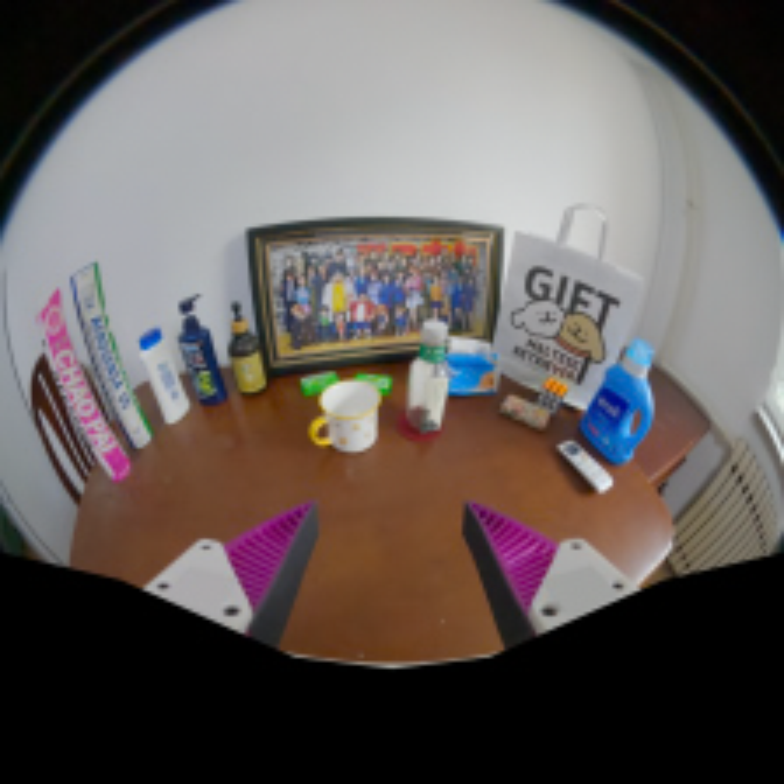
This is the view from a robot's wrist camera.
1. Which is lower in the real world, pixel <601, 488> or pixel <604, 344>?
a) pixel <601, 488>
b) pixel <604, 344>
a) pixel <601, 488>
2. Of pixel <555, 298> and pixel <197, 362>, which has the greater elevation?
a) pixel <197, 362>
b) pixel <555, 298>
b) pixel <555, 298>
